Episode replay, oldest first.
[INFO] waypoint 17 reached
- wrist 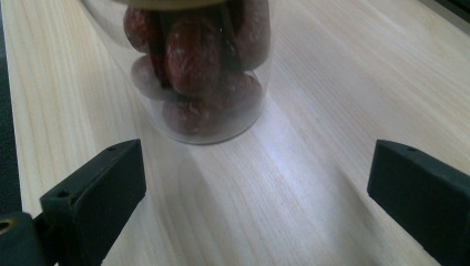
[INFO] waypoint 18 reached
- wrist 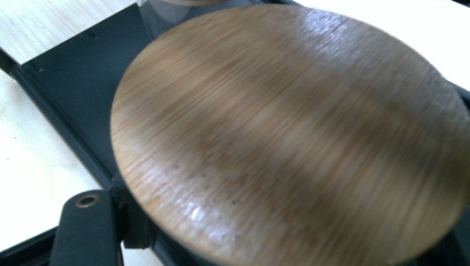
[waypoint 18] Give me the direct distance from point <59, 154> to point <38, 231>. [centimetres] 4.7
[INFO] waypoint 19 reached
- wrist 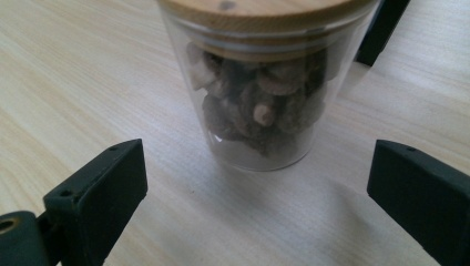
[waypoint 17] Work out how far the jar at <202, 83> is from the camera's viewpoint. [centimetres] 8.0
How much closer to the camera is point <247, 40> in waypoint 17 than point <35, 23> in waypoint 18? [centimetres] 13.7
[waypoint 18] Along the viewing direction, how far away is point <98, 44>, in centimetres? 18.9
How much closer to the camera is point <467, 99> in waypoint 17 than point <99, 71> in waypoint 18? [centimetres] 4.9
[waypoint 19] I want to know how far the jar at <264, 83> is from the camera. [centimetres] 7.2
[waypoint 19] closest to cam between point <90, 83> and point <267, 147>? point <267, 147>
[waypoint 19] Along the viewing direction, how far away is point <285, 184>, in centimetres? 11.6
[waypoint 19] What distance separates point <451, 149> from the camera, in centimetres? 11.9
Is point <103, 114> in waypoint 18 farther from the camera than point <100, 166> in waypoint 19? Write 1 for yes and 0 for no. 1
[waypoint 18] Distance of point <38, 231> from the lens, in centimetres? 13.4
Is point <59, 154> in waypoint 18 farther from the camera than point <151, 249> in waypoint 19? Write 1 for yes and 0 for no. 1
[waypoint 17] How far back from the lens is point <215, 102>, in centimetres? 9.5
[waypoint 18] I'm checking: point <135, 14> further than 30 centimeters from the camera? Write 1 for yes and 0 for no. 0
